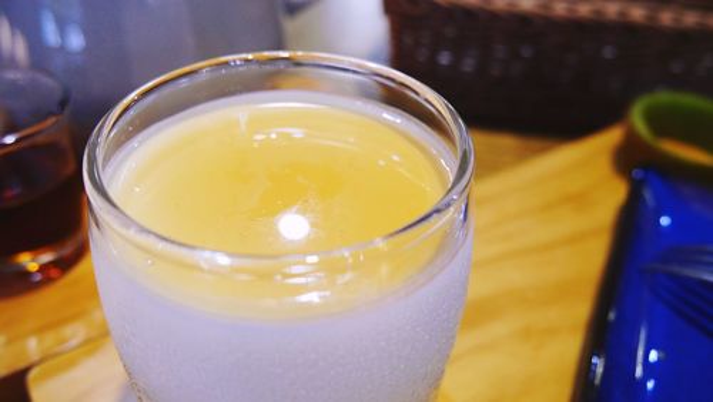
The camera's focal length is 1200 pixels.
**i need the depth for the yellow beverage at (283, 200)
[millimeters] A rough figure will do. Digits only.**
215

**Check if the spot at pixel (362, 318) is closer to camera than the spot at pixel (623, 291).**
yes

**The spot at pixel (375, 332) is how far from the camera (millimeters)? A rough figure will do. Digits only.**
199

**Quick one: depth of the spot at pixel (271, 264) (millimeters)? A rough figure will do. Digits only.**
190

